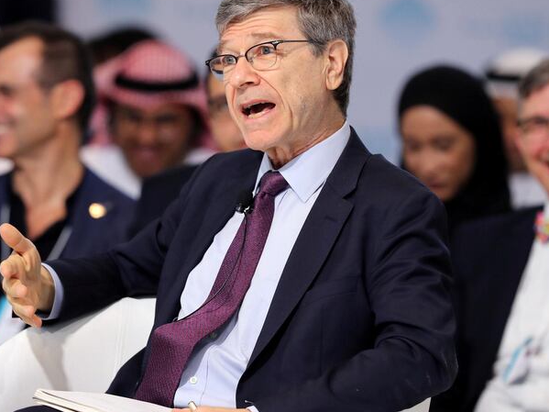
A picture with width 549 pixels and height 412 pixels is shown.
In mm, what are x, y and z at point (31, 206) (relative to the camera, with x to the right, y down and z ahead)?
(-981, 0, 8757)

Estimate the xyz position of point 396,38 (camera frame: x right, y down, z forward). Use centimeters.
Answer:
(62, -86, 1112)

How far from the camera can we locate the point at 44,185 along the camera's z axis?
8812 millimetres

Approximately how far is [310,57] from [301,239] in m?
0.49

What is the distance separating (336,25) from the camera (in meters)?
5.34

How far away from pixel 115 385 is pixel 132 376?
0.05 meters

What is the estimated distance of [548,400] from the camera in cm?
702

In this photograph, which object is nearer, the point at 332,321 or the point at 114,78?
the point at 332,321

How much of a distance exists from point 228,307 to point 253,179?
25.9 inches

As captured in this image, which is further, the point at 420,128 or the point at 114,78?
the point at 114,78

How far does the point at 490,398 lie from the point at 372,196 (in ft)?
7.53

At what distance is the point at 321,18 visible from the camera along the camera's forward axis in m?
5.27

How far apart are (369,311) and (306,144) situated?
67cm

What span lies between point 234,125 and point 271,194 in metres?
3.29

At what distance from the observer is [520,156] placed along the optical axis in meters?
10.4

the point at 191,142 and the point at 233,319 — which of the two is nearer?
the point at 233,319

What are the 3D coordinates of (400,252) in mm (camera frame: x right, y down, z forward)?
(281, 104, 4827)

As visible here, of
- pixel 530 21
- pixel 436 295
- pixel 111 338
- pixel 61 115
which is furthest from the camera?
pixel 530 21

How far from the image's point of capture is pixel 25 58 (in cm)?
916

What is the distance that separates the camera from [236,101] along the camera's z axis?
17.5 feet

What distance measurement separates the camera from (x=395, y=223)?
489 centimetres

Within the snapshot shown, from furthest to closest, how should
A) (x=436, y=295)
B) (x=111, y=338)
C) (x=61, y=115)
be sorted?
1. (x=61, y=115)
2. (x=111, y=338)
3. (x=436, y=295)

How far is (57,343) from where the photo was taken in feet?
18.1
